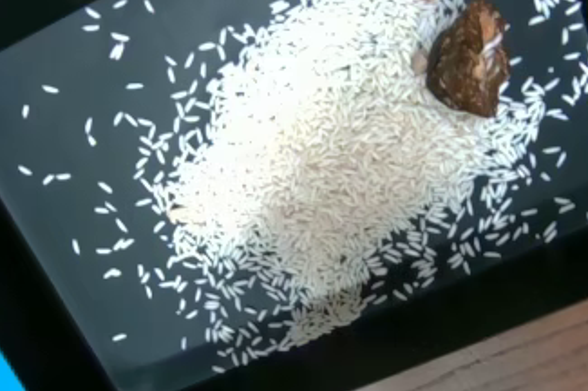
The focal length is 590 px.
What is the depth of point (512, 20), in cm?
22.5
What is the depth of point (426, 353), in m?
0.23
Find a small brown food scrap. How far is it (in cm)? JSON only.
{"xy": [467, 73], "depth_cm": 20.1}
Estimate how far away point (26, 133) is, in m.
0.24
